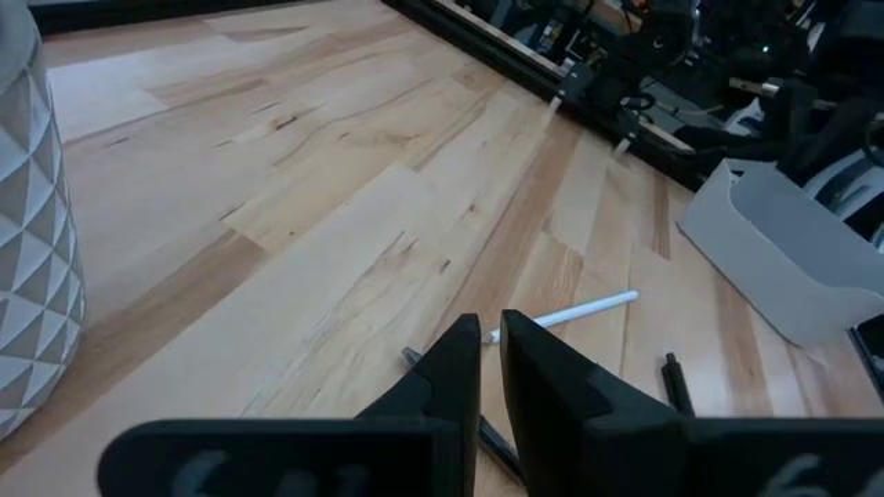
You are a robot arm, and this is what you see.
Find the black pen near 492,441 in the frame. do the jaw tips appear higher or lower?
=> In the frame, the jaw tips appear higher than the black pen near 492,441.
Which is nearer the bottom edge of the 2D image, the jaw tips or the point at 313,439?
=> The point at 313,439 is closer to the bottom edge than the jaw tips.
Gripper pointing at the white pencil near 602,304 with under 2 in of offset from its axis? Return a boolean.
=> false
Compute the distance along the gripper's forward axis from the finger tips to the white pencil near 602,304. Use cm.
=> Approximately 21.2 cm.
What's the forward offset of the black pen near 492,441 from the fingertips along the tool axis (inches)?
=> 3.1 in along the approach axis.
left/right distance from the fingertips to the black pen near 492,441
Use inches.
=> Probably 0.5 in to the right.
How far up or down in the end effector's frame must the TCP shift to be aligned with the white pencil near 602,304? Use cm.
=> It's 9.9 cm down.
